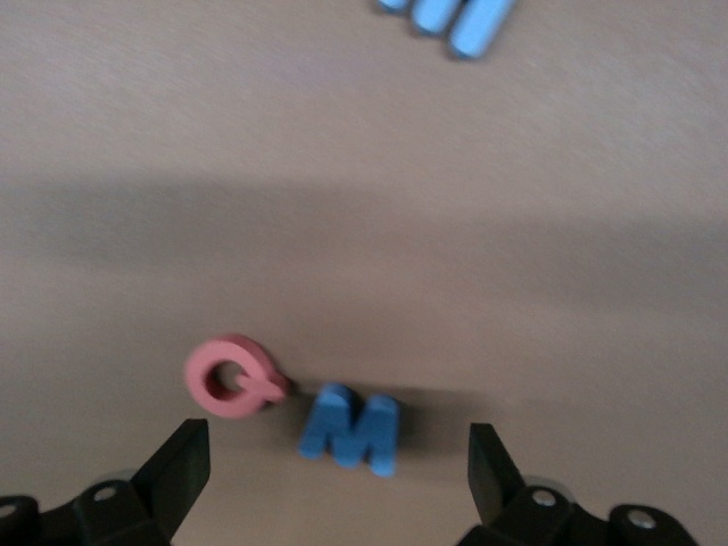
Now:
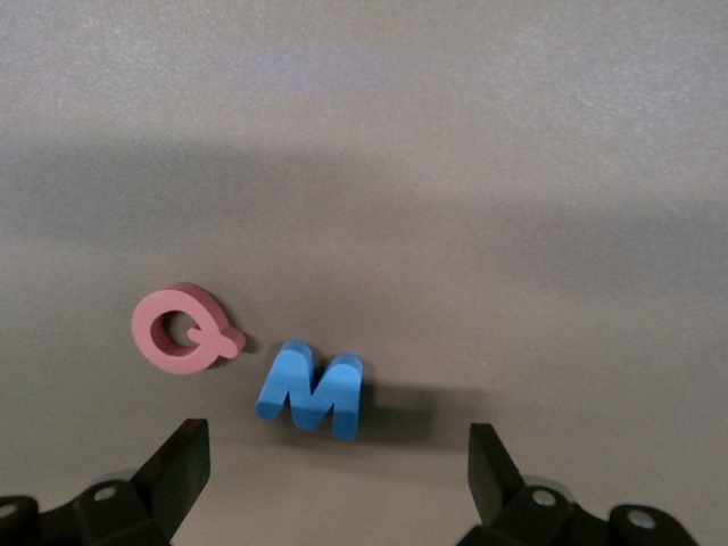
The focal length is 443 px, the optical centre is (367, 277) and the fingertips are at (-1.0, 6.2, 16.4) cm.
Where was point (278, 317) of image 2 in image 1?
[311, 355]
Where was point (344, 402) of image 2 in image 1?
[379, 439]
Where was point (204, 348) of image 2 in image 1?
[251, 393]
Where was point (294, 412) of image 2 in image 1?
[335, 452]
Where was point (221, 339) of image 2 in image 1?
[267, 385]
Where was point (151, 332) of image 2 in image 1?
[203, 379]
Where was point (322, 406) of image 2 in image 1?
[360, 445]
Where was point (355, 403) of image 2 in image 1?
[389, 438]
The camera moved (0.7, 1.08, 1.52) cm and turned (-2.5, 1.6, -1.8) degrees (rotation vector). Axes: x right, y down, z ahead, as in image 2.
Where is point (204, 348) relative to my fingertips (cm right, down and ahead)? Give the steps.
In image 1: (251, 393)
Lens distortion: small
Without the rotation = (251, 393) rotated by (2.5, -1.6, 1.8) degrees = (236, 370)
Parallax in x = 236 − 204 = 32 px
Pixels from centre = 236 − 367 = -131 px
Depth = (focal length × move right − pixels from centre × move ahead) / parallax = (443 × 0.7 − (-131) × 1.52) / 32 = (310.1 − (-199.12)) / 32 = 509.22 / 32 = 15.9 cm
Right of the camera = (x − centre x) × depth / focal length = (204 − 367) × 15.9 / 443 = -5.9 cm
Down from the camera = (y − centre y) × depth / focal length = (348 − 277) × 15.9 / 443 = 2.5 cm
From the fingertips = (right, down, depth) − fingertips = (-5.9, 2.5, 15.9) − (-1.0, 6.2, 16.4) = (-4.9, -3.7, -0.5) cm
Between the fingers? no
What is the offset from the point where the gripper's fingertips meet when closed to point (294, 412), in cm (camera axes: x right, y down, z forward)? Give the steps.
In image 1: (335, 452)
Lens distortion: small
Without the rotation = (335, 452) rotated by (2.5, -1.6, 1.8) degrees = (318, 429)
Parallax in x = 318 − 294 = 24 px
Pixels from centre = 318 − 367 = -49 px
Depth = (focal length × move right − pixels from centre × move ahead) / parallax = (443 × 0.7 − (-49) × 1.52) / 24 = (310.1 − (-74.48)) / 24 = 384.58 / 24 = 16.0 cm
Right of the camera = (x − centre x) × depth / focal length = (294 − 367) × 16.0 / 443 = -2.6 cm
Down from the camera = (y − centre y) × depth / focal length = (412 − 277) × 16.0 / 443 = 4.9 cm
From the fingertips = (right, down, depth) − fingertips = (-2.6, 4.9, 16.0) − (-1.0, 6.2, 16.4) = (-1.6, -1.3, -0.4) cm
Between the fingers? maybe
